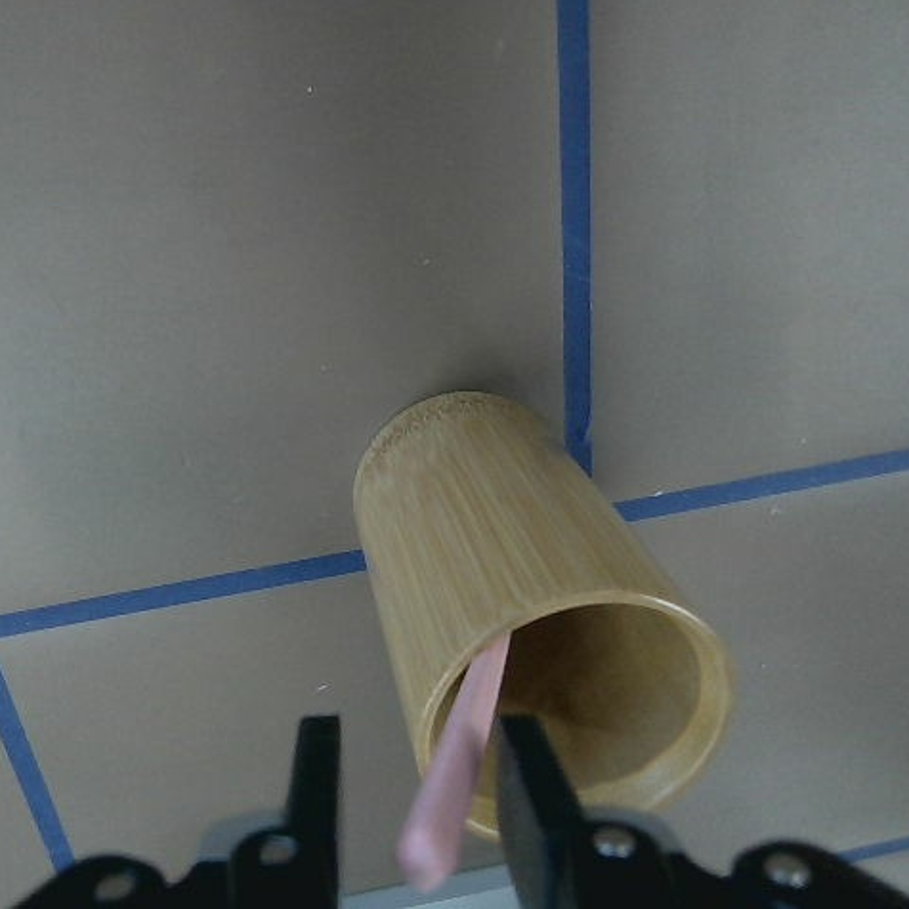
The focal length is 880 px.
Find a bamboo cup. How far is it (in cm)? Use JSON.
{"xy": [487, 531], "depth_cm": 23.8}
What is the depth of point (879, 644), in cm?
39.6
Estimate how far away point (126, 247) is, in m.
0.282
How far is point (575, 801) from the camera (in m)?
0.126
